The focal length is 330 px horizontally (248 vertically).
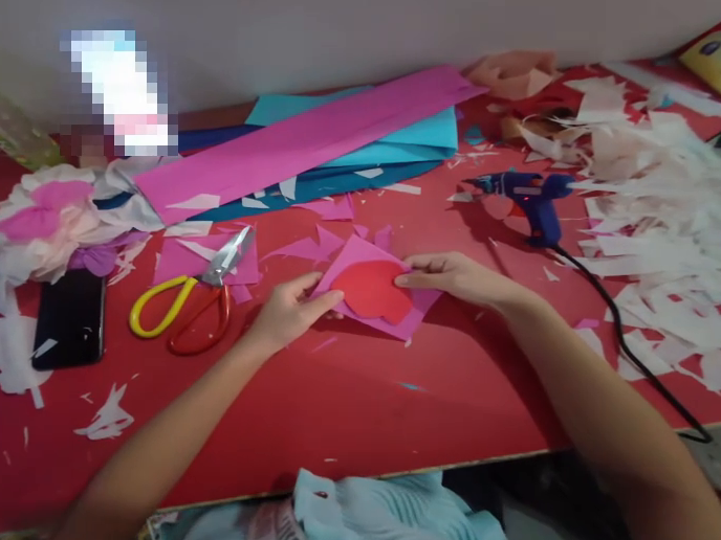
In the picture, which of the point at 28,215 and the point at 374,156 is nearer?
the point at 28,215

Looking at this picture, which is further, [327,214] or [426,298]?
[327,214]

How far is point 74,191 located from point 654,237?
27.39 inches

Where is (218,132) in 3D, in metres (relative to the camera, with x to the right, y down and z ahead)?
(-0.190, -0.251, 0.423)

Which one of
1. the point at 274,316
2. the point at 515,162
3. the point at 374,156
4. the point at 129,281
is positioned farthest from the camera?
the point at 515,162

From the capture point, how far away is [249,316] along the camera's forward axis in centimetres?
34.8

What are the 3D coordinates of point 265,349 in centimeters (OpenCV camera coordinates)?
(-8.5, 9.6, 28.5)

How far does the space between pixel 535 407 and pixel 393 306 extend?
0.585ft

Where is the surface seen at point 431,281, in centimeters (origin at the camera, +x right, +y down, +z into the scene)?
(6.4, 1.5, 34.5)

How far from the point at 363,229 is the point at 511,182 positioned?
6.62 inches

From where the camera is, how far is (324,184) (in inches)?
17.60

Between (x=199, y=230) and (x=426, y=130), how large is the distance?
1.144 feet

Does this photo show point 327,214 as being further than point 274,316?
Yes

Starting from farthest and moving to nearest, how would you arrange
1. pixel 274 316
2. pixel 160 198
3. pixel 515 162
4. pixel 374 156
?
pixel 515 162 → pixel 374 156 → pixel 160 198 → pixel 274 316

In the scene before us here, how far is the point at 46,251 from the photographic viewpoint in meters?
0.287

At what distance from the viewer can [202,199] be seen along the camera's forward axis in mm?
396

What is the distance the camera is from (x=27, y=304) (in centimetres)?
29.8

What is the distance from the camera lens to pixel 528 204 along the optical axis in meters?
0.428

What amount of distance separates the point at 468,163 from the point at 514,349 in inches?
13.05

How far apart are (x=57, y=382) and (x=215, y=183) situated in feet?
1.180

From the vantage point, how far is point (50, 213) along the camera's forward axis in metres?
0.307

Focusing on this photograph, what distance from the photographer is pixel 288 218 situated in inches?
16.33

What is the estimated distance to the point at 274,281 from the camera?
0.369 metres
